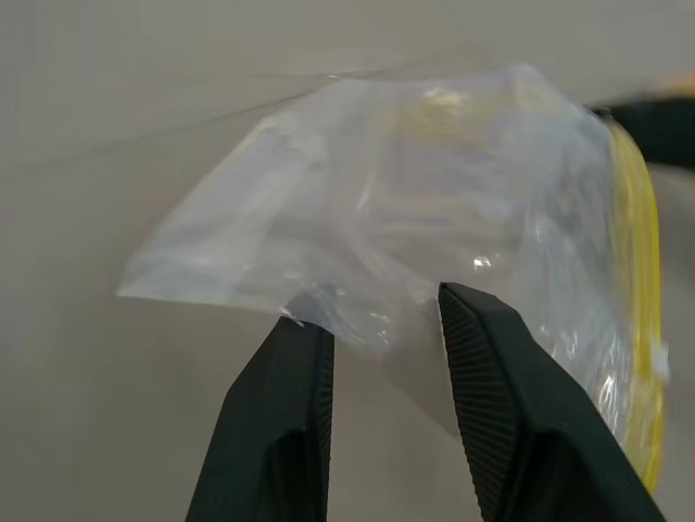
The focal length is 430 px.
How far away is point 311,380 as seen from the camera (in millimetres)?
66

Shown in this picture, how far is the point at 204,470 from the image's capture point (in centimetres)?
5.7

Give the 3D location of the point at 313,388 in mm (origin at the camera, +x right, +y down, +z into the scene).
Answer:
(-5, 19, 65)

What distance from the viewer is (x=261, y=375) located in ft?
0.221

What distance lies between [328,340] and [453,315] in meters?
0.027

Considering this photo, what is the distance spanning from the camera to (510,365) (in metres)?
0.065

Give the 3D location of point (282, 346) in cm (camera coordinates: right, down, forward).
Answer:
(-1.1, 1.4, 7.3)

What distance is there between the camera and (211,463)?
0.190 feet

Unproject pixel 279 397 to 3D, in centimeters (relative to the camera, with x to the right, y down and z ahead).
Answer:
(-1.0, 2.0, 6.4)

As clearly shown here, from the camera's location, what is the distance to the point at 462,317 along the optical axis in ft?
0.267

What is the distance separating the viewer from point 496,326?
0.237ft

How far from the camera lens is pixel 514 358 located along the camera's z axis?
66 mm

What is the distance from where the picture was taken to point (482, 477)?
2.74 inches
